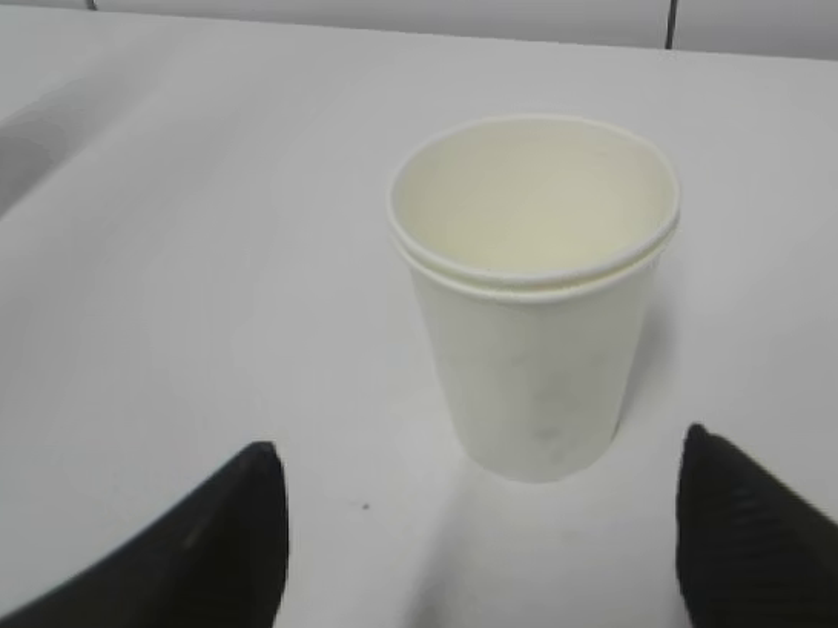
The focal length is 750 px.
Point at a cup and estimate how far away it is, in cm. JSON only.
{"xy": [534, 221], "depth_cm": 22.3}
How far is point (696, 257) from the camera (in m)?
0.300
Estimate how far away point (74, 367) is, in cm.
27.2
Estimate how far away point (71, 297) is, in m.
0.302
